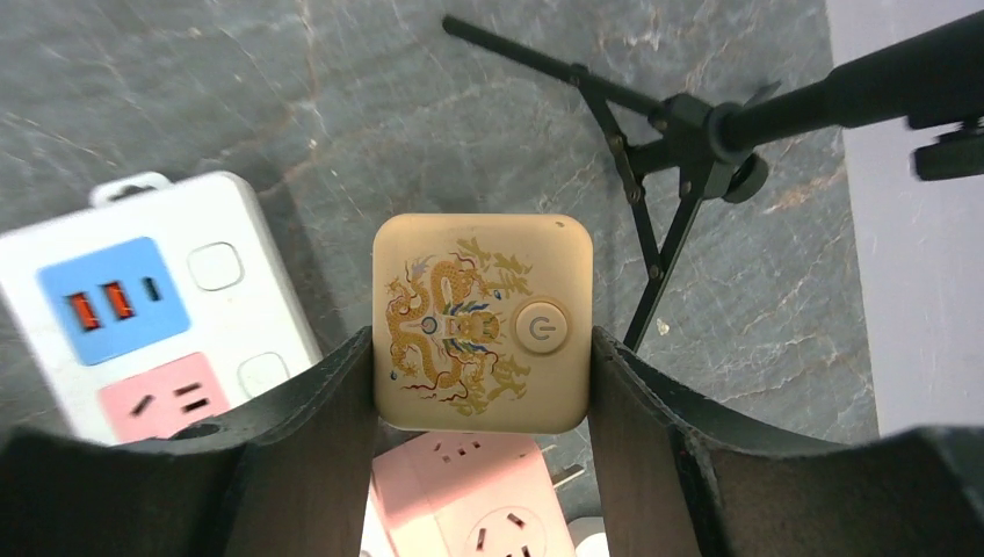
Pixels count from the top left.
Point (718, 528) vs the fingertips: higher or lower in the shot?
lower
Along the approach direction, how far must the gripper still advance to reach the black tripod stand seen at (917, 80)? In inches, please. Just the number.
1.3
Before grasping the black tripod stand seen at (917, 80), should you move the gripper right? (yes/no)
yes
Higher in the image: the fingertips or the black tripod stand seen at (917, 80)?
the black tripod stand seen at (917, 80)
